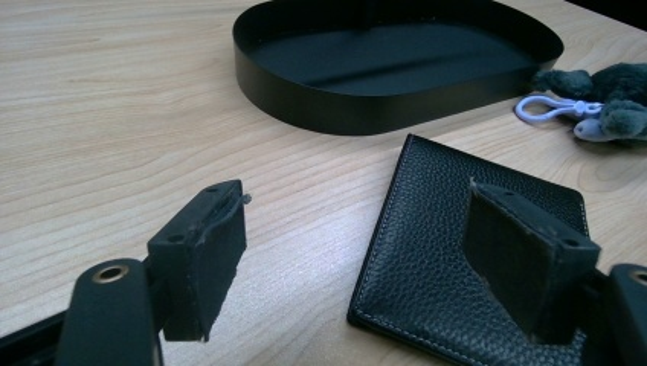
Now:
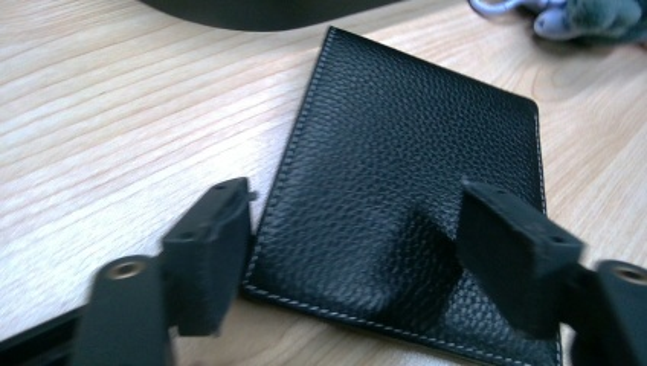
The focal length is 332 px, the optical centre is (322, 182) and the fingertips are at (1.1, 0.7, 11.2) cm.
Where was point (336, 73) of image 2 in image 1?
[415, 166]
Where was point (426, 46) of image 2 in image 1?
[481, 147]
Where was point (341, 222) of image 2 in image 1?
[424, 272]
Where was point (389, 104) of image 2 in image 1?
[456, 189]
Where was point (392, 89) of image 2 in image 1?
[458, 178]
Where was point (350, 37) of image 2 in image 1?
[424, 141]
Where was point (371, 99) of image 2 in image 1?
[442, 186]
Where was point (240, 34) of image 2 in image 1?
[339, 137]
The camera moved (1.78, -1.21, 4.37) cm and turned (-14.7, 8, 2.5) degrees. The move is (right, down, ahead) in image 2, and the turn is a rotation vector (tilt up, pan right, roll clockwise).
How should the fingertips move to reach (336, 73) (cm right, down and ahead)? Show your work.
Match in image 1: (415, 166)
Lens distortion: small
Corrected for the turn = (415, 166) rotated by (14.7, -8, -2.5) degrees = (367, 76)
Disparity in x = 367 - 336 = 31 px
Pixels from centre = 367 - 322 = 45 px
Depth = (focal length * move right - pixels from centre * move ahead) / disparity = (332 * 1.78 - 45 * 4.37) / 31 = (590.96 - 196.65) / 31 = 394.31 / 31 = 12.7 cm
Right of the camera = (x - centre x) * depth / focal length = (336 - 322) * 12.7 / 332 = 0.5 cm
Down from the camera = (y - centre y) * depth / focal length = (73 - 182) * 12.7 / 332 = -4.2 cm
From the fingertips = (right, down, depth) - fingertips = (0.5, -4.2, 12.7) - (1.1, 0.7, 11.2) = (-0.6, -4.9, 1.5) cm
Between the fingers? no
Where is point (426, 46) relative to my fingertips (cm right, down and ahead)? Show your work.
Match in image 1: (481, 147)
Lens distortion: small
Corrected for the turn = (481, 147) rotated by (14.7, -8, -2.5) degrees = (432, 55)
Disparity in y = 55 - 46 = 9 px, too small to triangulate
Depth by eye: about 17.6 cm
Right of the camera = (x - centre x) * depth / focal length = (426 - 322) * 17.6 / 332 = 5.5 cm
Down from the camera = (y - centre y) * depth / focal length = (46 - 182) * 17.6 / 332 = -7.2 cm
From the fingertips = (right, down, depth) - fingertips = (5.5, -7.2, 17.6) - (1.1, 0.7, 11.2) = (4.4, -7.9, 6.4) cm
Between the fingers? no
